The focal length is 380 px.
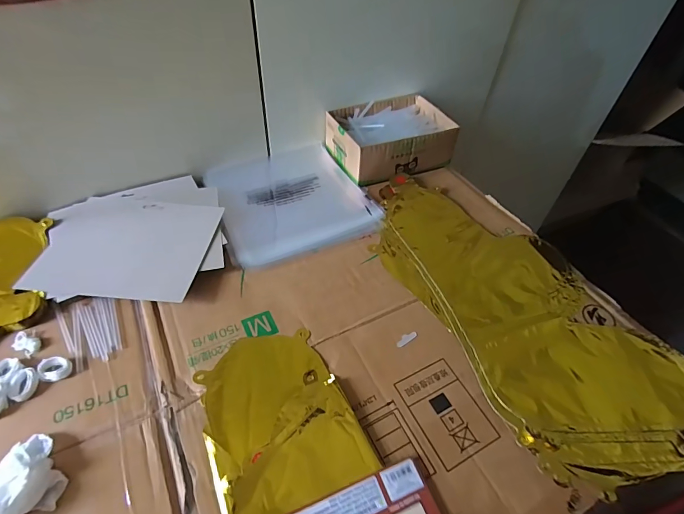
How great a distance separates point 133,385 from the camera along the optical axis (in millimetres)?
381

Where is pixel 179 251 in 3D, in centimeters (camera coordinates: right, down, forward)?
(-21.0, -0.7, 49.3)

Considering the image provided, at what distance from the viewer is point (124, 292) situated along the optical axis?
0.452m

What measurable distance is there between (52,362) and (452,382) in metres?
0.407

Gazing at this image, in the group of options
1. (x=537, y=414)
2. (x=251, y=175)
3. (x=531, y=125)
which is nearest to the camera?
(x=537, y=414)

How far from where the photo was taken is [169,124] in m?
0.670

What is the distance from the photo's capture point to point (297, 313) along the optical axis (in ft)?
1.457

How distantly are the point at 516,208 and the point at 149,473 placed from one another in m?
1.391

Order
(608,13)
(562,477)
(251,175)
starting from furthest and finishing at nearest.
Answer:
(608,13) → (251,175) → (562,477)

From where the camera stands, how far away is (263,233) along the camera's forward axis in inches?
20.71

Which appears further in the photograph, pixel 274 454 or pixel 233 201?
pixel 233 201

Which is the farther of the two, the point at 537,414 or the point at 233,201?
the point at 233,201

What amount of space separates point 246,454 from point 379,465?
0.118 m

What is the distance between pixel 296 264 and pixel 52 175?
392mm

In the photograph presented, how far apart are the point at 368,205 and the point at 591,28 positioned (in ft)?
3.122

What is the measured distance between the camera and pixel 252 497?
1.046ft

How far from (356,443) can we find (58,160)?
0.587 meters

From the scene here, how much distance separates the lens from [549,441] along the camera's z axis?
1.195ft

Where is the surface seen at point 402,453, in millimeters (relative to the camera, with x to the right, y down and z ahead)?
(56, 181, 354)

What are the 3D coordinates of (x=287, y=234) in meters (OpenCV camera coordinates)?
(-0.075, -0.031, 0.527)

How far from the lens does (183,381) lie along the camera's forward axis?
0.385m

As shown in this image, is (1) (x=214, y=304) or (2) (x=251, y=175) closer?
(1) (x=214, y=304)

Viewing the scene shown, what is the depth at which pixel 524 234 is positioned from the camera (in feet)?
1.831
